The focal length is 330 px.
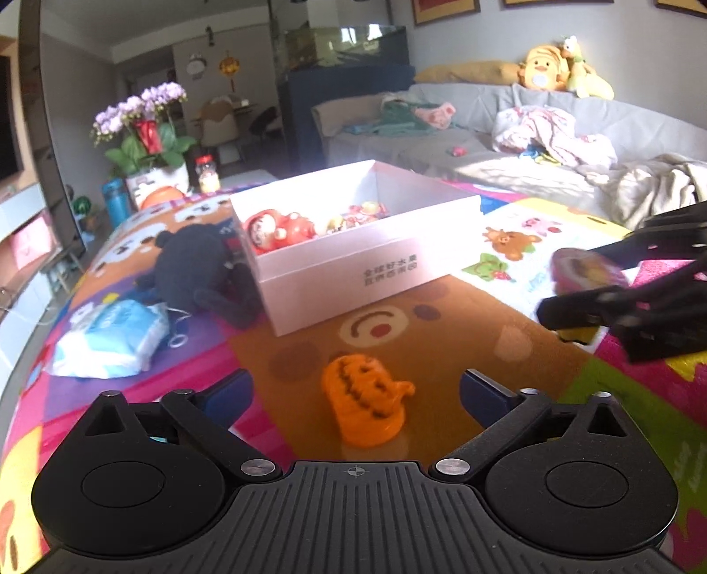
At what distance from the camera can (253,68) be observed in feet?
13.508

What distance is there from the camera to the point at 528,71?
116.4 cm

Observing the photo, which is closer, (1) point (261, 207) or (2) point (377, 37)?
(1) point (261, 207)

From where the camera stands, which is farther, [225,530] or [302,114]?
[302,114]

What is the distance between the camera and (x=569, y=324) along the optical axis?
0.138 metres

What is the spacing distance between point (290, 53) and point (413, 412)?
2.656 metres

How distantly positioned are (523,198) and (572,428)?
449mm

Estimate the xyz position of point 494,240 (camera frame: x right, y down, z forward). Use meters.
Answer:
(0.151, -0.054, 0.332)

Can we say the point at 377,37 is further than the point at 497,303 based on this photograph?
Yes

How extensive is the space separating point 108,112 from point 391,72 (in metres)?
1.902

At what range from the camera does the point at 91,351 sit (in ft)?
0.645

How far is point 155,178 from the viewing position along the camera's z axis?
99.0cm

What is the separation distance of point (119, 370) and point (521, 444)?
26.5 centimetres

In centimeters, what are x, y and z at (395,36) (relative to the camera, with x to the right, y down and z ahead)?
(32.3, -199.5, 200.9)

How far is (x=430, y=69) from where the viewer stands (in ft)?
5.748

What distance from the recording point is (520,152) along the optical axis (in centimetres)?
102.1

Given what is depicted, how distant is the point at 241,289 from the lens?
26.2cm

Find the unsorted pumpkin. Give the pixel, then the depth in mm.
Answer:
[365, 404], 162 mm
